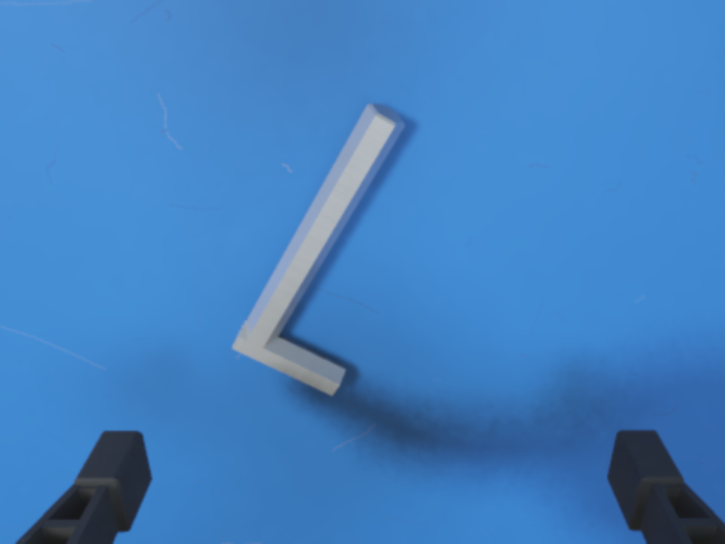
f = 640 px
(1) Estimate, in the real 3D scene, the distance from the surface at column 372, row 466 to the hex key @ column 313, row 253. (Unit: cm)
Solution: approx 8.2 centimetres
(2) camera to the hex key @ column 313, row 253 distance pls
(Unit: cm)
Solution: The camera is 15.4 centimetres from the hex key @ column 313, row 253.
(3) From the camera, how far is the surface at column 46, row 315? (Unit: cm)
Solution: About 18.2 centimetres.
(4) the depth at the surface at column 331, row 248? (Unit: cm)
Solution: It's 16.2 centimetres away.
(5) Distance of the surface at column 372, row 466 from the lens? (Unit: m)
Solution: About 0.200 metres.
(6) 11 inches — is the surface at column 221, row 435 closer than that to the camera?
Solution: yes
